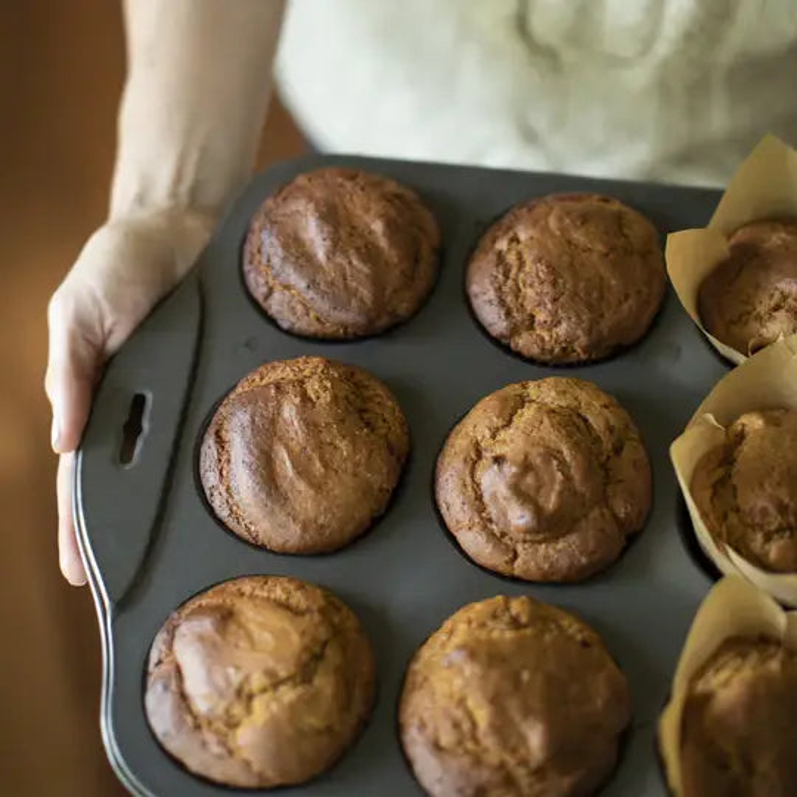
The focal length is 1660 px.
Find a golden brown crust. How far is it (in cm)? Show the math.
Pixel: (260, 682)
Edges: (148, 709), (372, 656)
Span in the image = √((372 − 148)² + (709 − 656)²) = 230 px
Actual span ≈ 7.3 cm
Depth = focal length × actual span ÷ span in the image = 1660 × 7.3 ÷ 230 = 52.7 cm
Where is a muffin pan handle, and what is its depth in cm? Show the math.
Pixel: (151, 452)
Edges: (98, 597), (192, 275)
Span in the image = √((192 − 98)² + (597 − 275)²) = 335 px
Actual span ≈ 11.8 cm
Depth = focal length × actual span ÷ span in the image = 1660 × 11.8 ÷ 335 = 58.5 cm
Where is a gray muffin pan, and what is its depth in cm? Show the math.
Pixel: (411, 536)
Edges: (83, 545), (720, 372)
Span in the image = √((720 − 83)² + (545 − 372)²) = 660 px
Actual span ≈ 22.8 cm
Depth = focal length × actual span ÷ span in the image = 1660 × 22.8 ÷ 660 = 57.3 cm
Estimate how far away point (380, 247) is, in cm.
60.8
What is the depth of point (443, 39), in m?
0.645
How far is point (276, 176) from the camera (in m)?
0.647
